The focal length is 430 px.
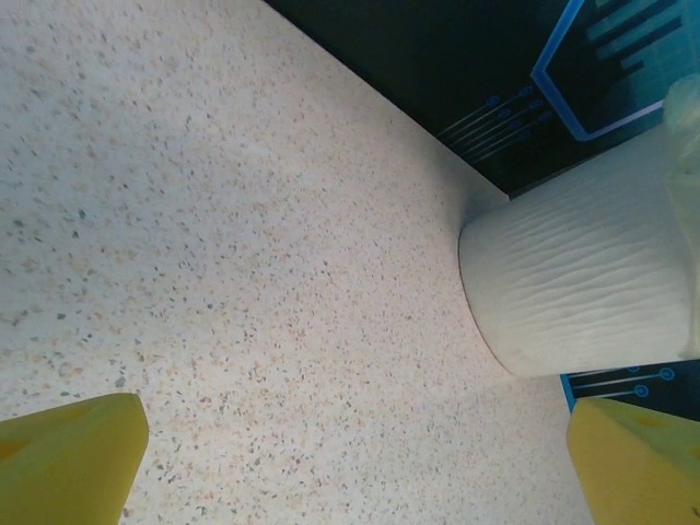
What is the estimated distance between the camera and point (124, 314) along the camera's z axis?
20.6cm

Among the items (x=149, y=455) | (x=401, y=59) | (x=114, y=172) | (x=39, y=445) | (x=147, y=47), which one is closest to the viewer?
(x=39, y=445)

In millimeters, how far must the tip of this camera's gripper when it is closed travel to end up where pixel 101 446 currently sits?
50

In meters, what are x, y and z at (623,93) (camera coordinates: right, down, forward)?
(0.383, -0.235, 0.588)

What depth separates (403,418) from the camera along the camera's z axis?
1.108 ft

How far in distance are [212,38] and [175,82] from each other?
0.068 m

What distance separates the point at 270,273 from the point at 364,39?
0.308 metres

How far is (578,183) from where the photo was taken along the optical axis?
363 millimetres

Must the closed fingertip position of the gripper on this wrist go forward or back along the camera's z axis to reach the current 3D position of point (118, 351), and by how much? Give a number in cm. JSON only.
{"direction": "forward", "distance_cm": 10.6}

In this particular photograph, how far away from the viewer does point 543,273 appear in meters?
0.390

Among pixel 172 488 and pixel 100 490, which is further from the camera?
pixel 172 488

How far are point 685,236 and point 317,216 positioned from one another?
0.888 ft

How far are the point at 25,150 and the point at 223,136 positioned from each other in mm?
123

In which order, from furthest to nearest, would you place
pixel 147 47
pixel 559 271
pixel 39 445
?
pixel 559 271, pixel 147 47, pixel 39 445

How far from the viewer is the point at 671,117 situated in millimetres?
329

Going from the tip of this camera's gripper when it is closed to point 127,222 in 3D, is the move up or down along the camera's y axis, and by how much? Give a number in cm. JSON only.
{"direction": "up", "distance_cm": 5.5}

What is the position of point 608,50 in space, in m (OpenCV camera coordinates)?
(0.316, -0.257, 0.513)

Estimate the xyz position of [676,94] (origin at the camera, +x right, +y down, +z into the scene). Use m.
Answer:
(0.271, -0.139, 0.349)

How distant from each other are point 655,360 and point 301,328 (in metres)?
0.309

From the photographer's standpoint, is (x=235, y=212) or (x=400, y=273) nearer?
(x=235, y=212)

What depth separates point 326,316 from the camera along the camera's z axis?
1.024 ft

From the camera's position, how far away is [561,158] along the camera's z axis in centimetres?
71.8

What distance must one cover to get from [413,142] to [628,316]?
1.030 ft

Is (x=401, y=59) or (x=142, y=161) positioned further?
(x=401, y=59)

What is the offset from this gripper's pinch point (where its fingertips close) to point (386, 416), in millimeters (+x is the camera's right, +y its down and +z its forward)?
(27, 83, 231)

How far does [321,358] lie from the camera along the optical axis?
294 millimetres

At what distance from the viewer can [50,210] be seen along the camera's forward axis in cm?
19.7
